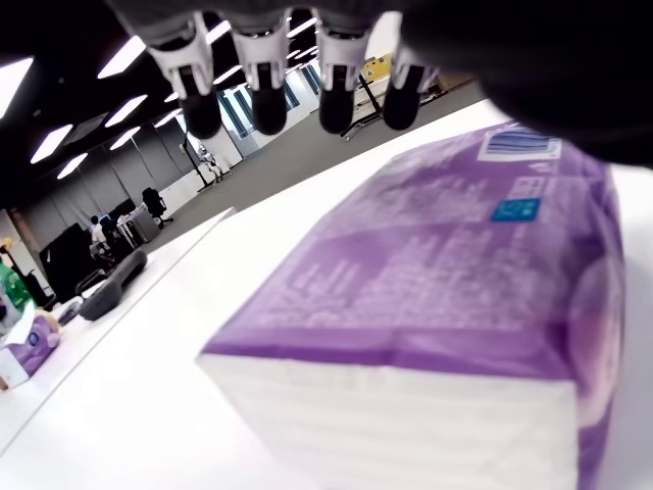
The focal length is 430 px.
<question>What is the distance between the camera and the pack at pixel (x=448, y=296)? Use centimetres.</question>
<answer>Roughly 7.1cm.</answer>
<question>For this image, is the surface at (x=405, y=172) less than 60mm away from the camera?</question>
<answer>nope</answer>
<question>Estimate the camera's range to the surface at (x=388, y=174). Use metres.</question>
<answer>That's 0.138m.</answer>
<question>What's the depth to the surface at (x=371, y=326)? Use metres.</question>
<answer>Somewhere near 0.073m.</answer>
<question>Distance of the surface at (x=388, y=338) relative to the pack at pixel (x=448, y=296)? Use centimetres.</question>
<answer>roughly 1.3cm</answer>
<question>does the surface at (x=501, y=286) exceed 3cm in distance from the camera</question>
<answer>yep</answer>
